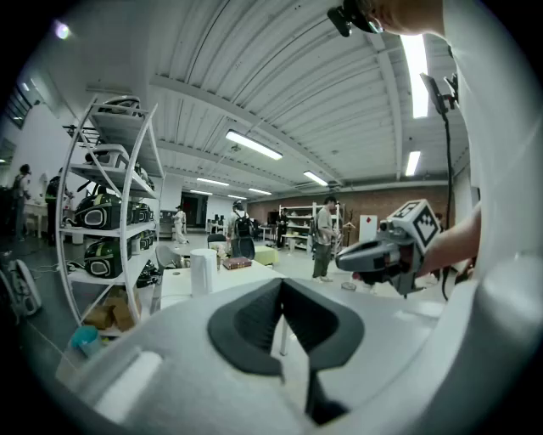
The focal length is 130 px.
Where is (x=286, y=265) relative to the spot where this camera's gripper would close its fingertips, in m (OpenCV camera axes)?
(0.225, 1.329, 3.269)

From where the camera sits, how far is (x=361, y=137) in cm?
204.4

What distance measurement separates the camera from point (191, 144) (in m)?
2.575

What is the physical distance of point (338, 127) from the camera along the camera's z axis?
1.940 m

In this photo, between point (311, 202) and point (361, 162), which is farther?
point (311, 202)

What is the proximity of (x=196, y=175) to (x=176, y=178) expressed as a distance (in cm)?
111.4

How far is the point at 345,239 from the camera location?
4.275 m

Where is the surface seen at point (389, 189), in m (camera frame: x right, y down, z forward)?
(3.719, -0.880, 3.453)

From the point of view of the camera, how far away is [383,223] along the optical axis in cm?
21.3

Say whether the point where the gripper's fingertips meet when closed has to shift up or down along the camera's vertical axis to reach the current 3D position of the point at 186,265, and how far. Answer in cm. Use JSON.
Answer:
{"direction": "down", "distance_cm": 59.3}

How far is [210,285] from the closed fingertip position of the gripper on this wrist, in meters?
0.562

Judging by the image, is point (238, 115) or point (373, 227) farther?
point (373, 227)

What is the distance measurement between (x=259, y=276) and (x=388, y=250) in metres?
0.915

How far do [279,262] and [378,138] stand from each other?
388.8 centimetres

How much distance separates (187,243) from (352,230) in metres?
6.043

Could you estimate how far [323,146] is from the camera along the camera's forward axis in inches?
102.47

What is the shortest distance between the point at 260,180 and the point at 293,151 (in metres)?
2.884

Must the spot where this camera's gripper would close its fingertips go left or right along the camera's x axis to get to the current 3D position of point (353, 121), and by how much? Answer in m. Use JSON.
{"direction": "right", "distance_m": 1.273}

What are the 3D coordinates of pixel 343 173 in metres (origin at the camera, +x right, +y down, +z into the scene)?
(2.174, -1.386, 3.893)

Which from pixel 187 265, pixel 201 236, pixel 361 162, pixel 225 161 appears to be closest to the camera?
pixel 187 265

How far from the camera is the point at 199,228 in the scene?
5239 millimetres

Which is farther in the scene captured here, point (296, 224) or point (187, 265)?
point (296, 224)

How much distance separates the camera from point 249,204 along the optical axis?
6308 mm

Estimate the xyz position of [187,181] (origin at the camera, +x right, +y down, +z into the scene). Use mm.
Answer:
(-3804, -1436, 4678)

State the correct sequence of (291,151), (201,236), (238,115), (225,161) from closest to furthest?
(238,115) < (291,151) < (225,161) < (201,236)

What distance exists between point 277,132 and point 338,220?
3362 mm

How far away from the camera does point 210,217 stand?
508.8 centimetres
